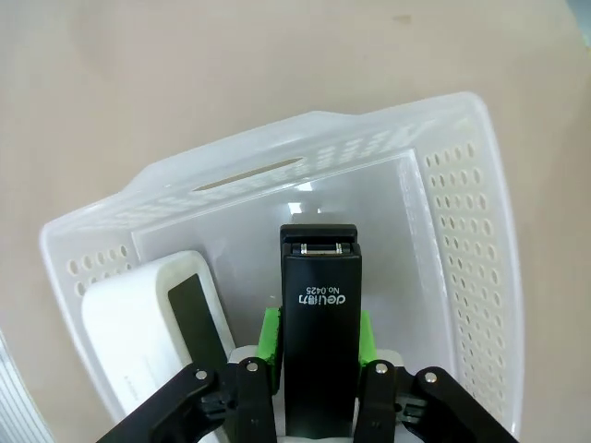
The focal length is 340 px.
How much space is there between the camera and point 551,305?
17.2cm

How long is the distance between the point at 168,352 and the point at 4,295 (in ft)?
0.88

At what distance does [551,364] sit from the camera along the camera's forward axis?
0.570 feet

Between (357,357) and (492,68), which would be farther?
(492,68)

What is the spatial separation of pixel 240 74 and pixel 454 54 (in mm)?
134

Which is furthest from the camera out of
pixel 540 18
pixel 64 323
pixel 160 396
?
pixel 64 323

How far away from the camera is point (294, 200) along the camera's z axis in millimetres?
193

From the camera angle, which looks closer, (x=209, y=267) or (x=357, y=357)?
(x=357, y=357)

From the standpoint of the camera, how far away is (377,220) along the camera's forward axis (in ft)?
0.61

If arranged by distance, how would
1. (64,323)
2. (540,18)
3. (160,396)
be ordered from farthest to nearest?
(64,323)
(540,18)
(160,396)

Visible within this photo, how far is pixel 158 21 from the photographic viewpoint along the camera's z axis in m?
0.20

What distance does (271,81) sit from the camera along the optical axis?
0.19 meters

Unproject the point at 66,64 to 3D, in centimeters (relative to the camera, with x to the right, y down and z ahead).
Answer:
(-18.7, -14.1, 21.3)

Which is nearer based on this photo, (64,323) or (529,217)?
(529,217)

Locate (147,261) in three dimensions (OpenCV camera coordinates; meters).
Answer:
(-0.096, 0.020, 0.212)

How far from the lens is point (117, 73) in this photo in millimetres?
205

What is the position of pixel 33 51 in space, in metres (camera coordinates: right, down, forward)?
(-0.246, -0.174, 0.219)

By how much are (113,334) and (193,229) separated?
8.9 cm

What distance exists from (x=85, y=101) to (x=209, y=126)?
0.372 feet

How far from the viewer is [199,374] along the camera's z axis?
0.10 metres

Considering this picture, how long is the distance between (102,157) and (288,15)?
0.16m

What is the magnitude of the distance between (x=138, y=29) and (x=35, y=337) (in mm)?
286

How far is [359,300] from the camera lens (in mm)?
107
